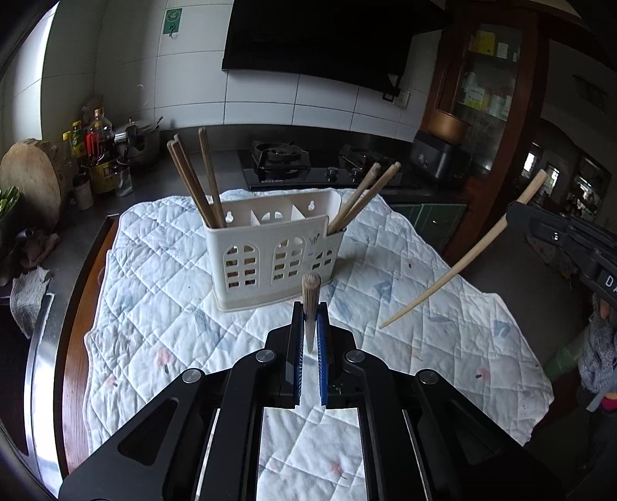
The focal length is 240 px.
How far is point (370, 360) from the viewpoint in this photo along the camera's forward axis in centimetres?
7.5

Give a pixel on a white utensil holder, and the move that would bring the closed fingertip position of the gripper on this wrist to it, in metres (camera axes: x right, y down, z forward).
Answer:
[270, 254], offset (-0.049, -0.028, 0.154)

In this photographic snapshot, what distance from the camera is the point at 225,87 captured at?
80.4 cm

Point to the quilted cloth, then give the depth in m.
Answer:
(162, 316), 0.284 m

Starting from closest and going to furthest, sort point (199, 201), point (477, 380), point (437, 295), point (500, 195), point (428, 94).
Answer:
point (199, 201), point (477, 380), point (437, 295), point (500, 195), point (428, 94)

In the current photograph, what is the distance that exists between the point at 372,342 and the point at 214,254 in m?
0.242

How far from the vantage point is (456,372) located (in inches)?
10.94

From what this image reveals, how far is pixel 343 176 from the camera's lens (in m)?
0.883

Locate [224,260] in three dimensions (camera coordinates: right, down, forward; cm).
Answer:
(-10.0, 1.3, 26.1)

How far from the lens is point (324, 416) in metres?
0.223

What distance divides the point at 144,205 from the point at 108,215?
5.59 inches

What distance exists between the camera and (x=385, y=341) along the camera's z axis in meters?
0.317

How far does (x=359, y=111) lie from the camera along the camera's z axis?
1.097 m

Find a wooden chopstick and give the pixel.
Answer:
(310, 297)

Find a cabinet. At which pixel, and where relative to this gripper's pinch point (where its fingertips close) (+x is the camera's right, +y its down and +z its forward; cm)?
(481, 96), offset (96.0, -89.2, 73.4)

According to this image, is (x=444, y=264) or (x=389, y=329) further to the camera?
(x=444, y=264)

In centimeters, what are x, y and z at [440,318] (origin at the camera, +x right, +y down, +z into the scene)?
(22.6, 12.2, 36.0)

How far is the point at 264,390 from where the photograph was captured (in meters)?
0.066

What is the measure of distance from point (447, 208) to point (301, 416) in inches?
43.43

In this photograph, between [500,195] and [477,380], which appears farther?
[500,195]

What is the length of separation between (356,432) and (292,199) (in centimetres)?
31.2
